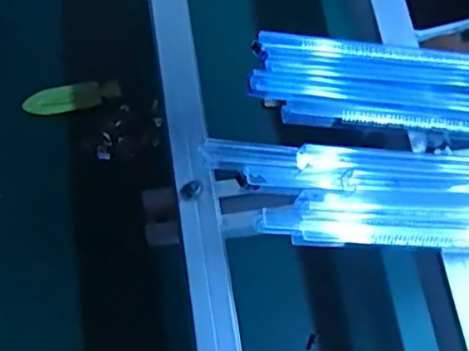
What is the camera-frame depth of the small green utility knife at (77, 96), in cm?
40.8
